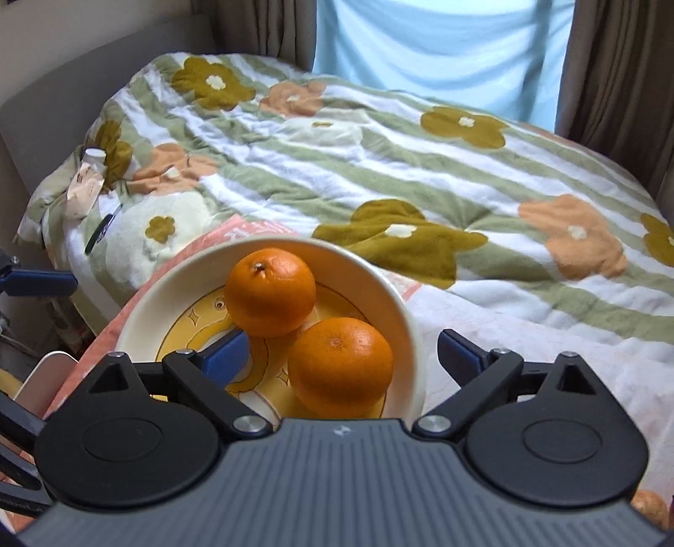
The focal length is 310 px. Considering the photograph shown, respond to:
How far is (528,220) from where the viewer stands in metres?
0.570

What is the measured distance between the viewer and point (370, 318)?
207mm

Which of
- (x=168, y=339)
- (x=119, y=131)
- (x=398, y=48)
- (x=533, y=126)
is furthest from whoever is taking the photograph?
(x=398, y=48)

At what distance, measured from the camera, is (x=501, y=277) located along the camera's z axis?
479 millimetres

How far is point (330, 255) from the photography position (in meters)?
0.222

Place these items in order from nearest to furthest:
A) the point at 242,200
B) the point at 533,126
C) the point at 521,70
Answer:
1. the point at 242,200
2. the point at 533,126
3. the point at 521,70

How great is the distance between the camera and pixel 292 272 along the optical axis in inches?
7.61

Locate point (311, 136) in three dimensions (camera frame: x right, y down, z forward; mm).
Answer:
(-79, -333, 802)

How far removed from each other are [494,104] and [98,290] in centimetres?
152.7

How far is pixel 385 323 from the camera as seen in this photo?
0.195m

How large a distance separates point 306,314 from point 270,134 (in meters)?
0.779

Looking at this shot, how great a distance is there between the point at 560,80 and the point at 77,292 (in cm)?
175.3

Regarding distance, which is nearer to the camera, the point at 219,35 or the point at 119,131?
the point at 119,131

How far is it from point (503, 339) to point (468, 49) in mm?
1300

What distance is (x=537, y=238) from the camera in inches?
20.75

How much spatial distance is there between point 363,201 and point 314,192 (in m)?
0.109

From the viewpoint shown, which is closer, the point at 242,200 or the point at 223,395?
the point at 223,395

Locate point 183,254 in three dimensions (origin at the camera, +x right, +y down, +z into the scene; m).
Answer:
(-0.144, -0.005, 0.263)

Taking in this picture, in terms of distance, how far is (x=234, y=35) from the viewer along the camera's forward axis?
1147 millimetres

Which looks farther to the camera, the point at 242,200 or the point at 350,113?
the point at 350,113

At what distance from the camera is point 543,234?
1.756ft

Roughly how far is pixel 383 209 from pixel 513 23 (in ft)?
3.521

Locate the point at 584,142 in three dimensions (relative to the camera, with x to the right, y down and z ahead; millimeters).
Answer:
(998, -484, 927)
